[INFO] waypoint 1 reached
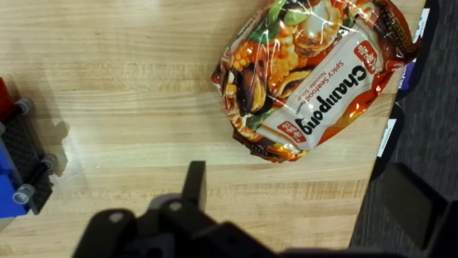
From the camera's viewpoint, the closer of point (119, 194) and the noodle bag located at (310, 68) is the noodle bag located at (310, 68).
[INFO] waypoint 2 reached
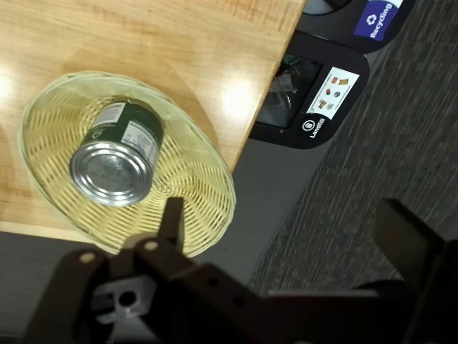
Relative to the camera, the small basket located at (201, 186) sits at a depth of 39.5 cm.
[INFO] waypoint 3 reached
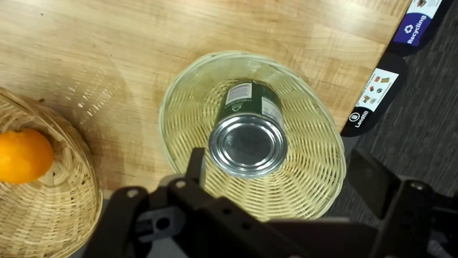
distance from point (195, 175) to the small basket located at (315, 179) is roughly 23.3 cm
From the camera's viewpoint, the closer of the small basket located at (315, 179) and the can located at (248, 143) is the can.
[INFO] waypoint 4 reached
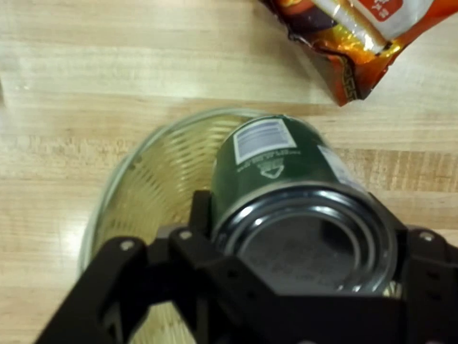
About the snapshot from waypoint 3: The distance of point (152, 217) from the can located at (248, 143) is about 12.2 cm.
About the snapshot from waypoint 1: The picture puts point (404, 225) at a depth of 13.9 cm.
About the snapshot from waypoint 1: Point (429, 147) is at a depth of 169.4 cm.
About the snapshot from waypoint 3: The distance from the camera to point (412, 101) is 143.7 cm.
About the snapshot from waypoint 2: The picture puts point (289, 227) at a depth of 196.6 cm.
